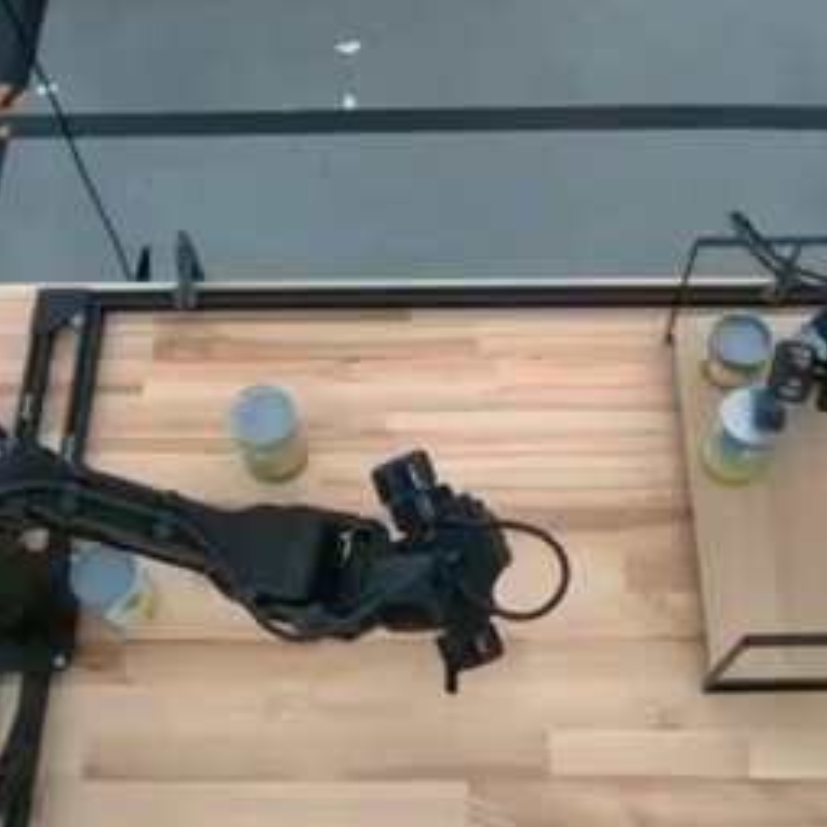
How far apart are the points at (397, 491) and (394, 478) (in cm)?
1.1
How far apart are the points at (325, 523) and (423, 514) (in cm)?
13.7
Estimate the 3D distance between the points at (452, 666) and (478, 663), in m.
0.028
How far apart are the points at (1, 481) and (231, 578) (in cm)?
15.6
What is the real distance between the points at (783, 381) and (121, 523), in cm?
59.8
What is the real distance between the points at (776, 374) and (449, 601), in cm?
42.6
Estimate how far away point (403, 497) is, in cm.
84.2
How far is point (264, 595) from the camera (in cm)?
69.2
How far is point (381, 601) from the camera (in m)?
0.721
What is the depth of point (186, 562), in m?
0.694
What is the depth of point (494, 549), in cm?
78.2
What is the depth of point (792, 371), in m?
0.950
